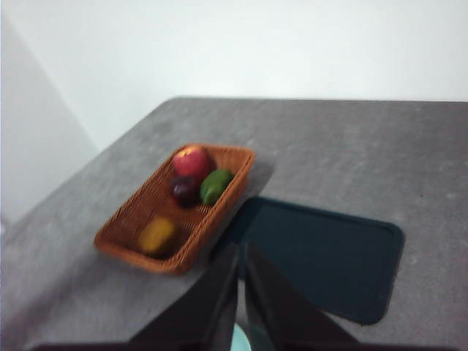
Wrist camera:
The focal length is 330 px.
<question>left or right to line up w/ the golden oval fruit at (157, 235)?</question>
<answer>left</answer>
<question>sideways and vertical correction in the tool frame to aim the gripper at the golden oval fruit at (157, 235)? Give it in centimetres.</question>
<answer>left: 13.1 centimetres, down: 20.9 centimetres</answer>
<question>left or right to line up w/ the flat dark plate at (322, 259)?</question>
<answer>right</answer>
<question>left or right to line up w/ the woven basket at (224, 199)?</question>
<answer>left</answer>
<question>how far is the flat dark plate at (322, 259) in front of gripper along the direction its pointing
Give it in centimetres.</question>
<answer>29.9 centimetres</answer>
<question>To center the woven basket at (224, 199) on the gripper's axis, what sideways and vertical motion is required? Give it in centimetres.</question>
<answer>left: 2.5 centimetres, down: 16.5 centimetres</answer>
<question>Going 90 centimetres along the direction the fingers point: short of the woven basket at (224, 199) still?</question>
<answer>no</answer>
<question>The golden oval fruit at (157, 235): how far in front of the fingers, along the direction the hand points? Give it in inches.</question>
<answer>13.8 inches</answer>
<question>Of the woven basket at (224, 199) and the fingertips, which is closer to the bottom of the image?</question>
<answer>the fingertips</answer>
